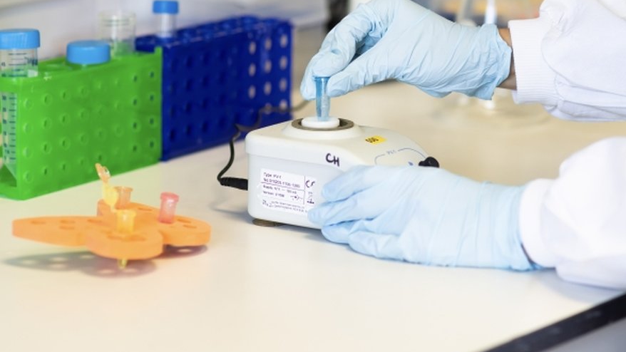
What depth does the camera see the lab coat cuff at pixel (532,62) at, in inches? The lab coat cuff at pixel (532,62) sits about 54.0 inches away.
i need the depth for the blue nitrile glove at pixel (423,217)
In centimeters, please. Close to 123.8 centimeters.
